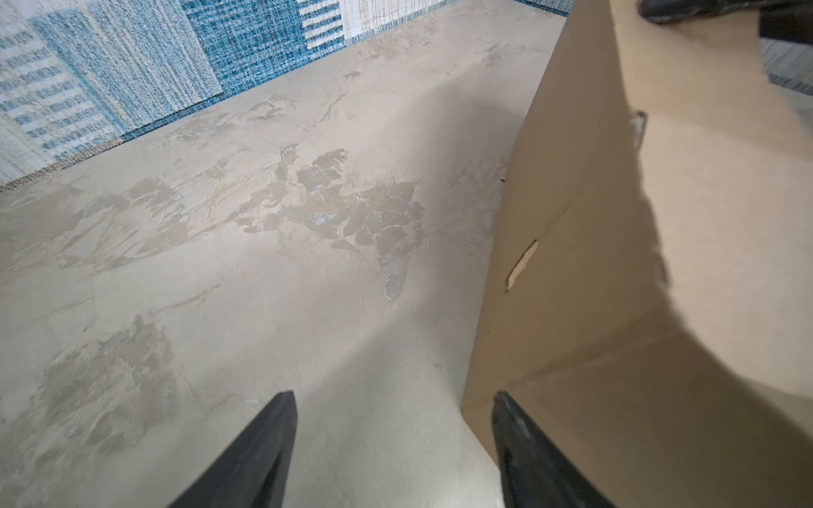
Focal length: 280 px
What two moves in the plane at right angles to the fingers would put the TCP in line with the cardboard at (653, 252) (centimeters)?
right: 5.3 centimetres, up: 6.1 centimetres

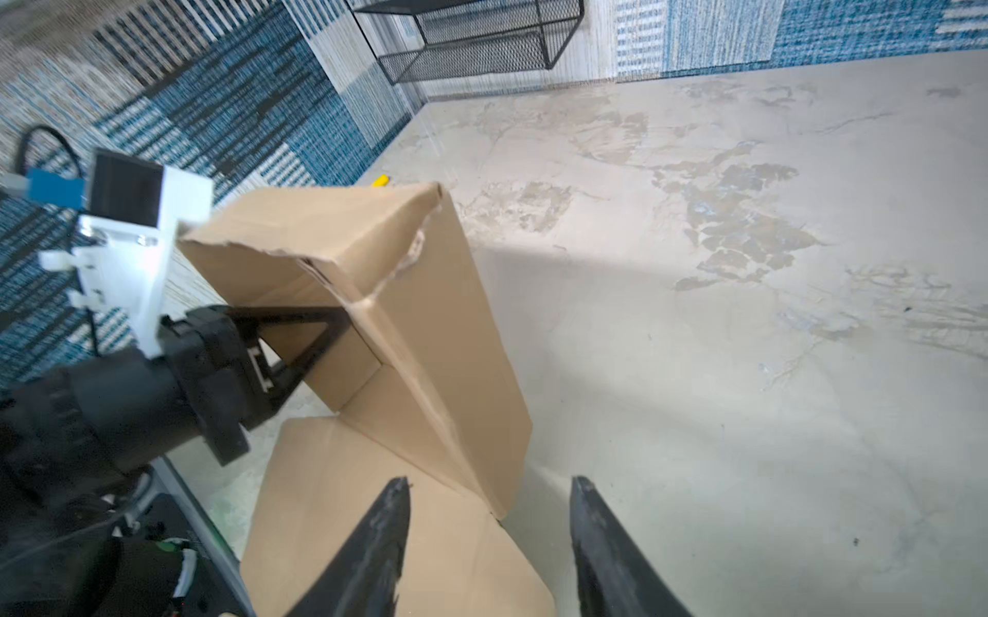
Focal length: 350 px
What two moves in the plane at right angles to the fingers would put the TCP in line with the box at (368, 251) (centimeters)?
left: 3.5 centimetres, up: 5.3 centimetres

